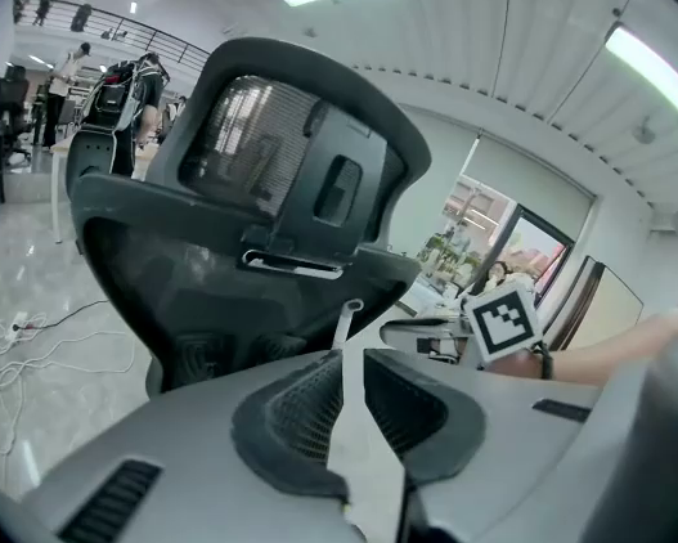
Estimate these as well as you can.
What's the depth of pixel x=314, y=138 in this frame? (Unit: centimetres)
11.1
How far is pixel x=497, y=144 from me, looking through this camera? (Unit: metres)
1.759
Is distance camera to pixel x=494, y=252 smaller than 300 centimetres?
yes
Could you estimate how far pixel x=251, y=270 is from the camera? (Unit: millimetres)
167
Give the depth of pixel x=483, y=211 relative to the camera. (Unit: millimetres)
2164
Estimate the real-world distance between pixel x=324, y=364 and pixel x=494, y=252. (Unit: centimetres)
291.2
